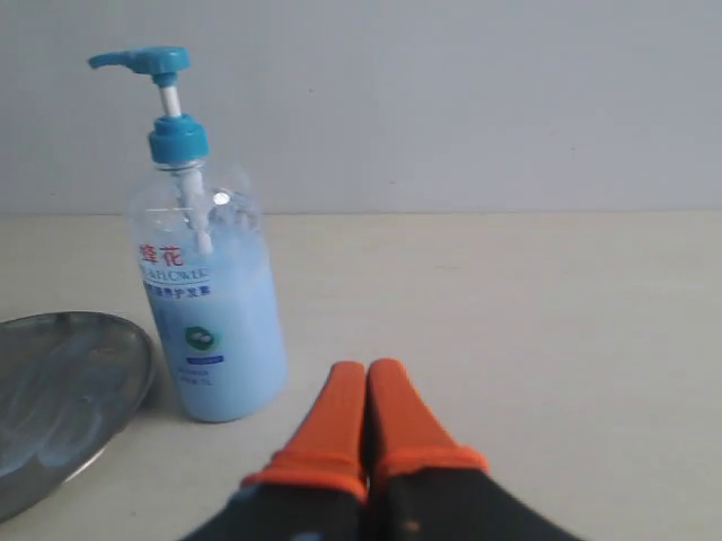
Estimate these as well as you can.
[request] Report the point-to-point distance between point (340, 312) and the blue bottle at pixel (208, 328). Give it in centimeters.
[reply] 18 centimetres
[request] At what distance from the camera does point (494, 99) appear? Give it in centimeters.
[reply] 62 centimetres
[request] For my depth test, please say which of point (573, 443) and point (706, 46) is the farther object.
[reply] Point (706, 46)
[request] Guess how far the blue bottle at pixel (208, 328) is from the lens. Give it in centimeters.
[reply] 37 centimetres
